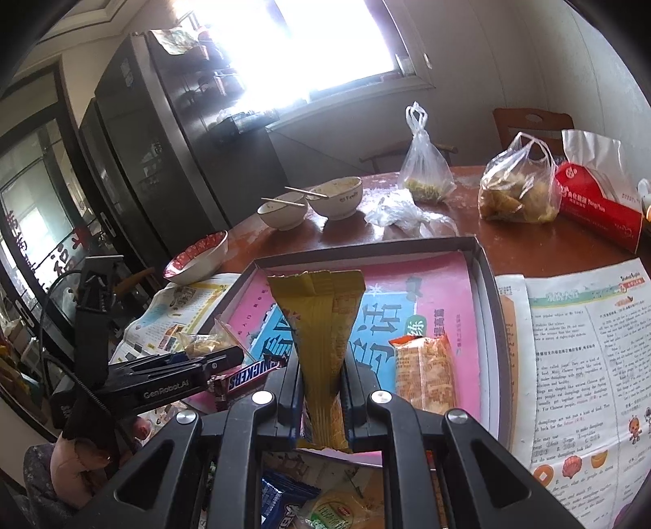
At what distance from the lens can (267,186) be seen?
3.844ft

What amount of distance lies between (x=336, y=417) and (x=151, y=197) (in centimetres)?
123.5

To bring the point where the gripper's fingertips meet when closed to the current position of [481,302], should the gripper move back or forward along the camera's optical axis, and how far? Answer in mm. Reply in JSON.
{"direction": "forward", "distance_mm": 63}

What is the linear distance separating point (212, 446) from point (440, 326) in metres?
0.193

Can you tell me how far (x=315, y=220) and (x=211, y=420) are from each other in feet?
1.560

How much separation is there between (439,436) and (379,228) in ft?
1.195

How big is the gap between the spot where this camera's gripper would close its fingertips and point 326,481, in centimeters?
10.5

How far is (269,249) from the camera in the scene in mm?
477

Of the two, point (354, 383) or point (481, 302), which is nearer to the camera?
point (354, 383)

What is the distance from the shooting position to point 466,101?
29.96 inches

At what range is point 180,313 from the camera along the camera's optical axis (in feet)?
1.286

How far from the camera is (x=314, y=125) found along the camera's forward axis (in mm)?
1097

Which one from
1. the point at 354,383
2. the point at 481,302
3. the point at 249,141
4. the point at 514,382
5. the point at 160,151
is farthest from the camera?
the point at 249,141

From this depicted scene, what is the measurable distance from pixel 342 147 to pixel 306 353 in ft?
4.157

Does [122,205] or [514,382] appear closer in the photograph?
[514,382]

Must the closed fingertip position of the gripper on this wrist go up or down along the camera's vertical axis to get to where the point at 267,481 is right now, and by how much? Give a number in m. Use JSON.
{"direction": "down", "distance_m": 0.101}

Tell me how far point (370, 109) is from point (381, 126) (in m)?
0.101

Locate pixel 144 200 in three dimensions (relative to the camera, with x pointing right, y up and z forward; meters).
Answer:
(-0.873, 0.409, 0.945)

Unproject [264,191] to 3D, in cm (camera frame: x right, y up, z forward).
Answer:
(-29.0, 46.1, 115.8)

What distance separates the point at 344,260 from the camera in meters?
0.309

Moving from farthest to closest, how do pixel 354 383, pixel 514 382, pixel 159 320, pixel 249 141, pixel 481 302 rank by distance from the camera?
pixel 249 141
pixel 159 320
pixel 481 302
pixel 514 382
pixel 354 383

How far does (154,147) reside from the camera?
72.4 centimetres

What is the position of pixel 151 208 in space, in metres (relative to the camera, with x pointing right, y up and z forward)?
(-0.826, 0.367, 0.957)

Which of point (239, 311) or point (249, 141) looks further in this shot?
point (249, 141)

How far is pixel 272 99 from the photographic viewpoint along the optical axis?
3.524 feet

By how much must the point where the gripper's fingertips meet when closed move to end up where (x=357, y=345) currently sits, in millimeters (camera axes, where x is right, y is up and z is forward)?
(29, -18, 89)

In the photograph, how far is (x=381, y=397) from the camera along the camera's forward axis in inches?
3.02
